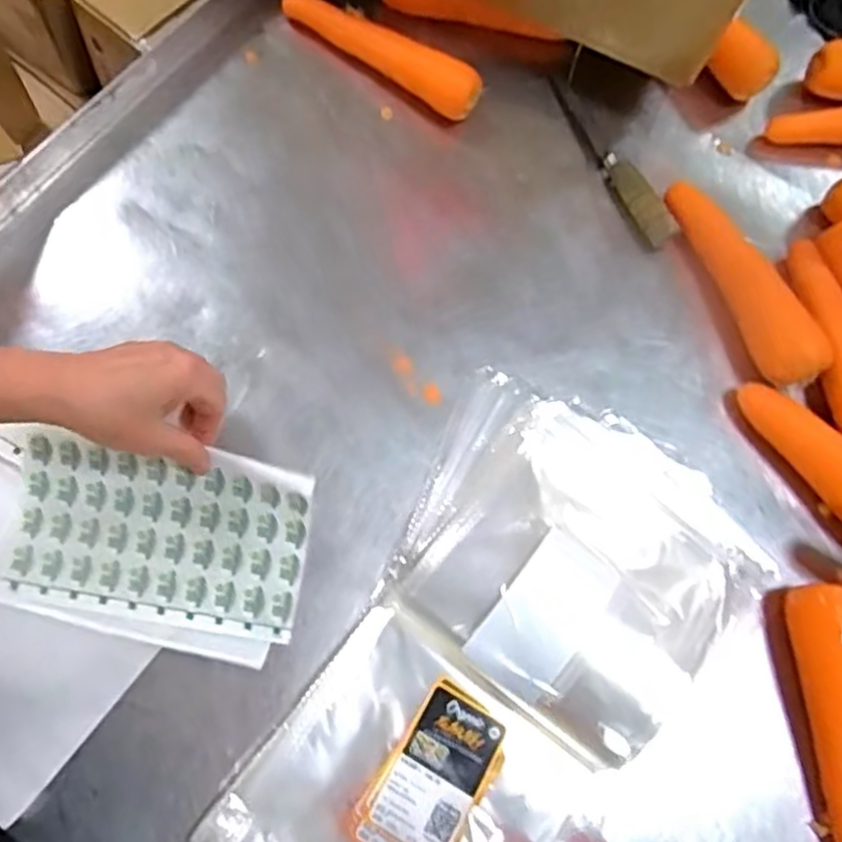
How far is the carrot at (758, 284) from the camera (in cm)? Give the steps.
Opposite edges: (682, 181), (810, 382)
Physical size ≈ 20.4 cm
Size in pixels = √((810 - 682)² + (382 - 181)²) = 238 px
Focal length ≈ 730 px
Distance = focal length × physical size / size in pixels = 730 × 20.4 / 238 = 62.6 cm
